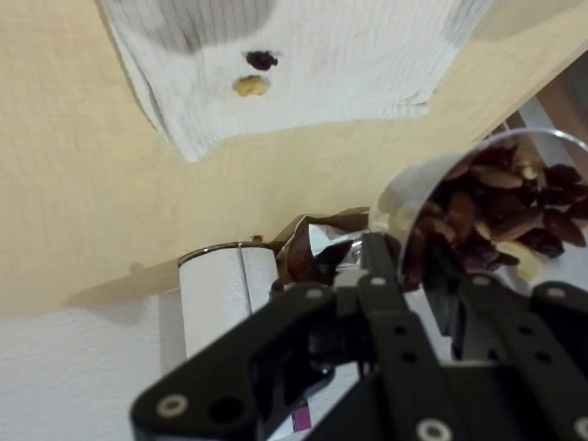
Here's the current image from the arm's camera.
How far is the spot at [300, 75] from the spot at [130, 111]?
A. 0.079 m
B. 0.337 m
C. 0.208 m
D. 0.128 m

D.

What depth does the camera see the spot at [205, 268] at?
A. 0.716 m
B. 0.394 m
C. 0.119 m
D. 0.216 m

A.

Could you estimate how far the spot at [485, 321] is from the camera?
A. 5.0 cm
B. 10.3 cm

B.

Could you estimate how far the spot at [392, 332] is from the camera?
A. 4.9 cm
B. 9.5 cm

B.

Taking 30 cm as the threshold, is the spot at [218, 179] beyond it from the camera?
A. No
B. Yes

B.

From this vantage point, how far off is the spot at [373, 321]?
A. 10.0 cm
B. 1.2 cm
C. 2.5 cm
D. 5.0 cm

A.

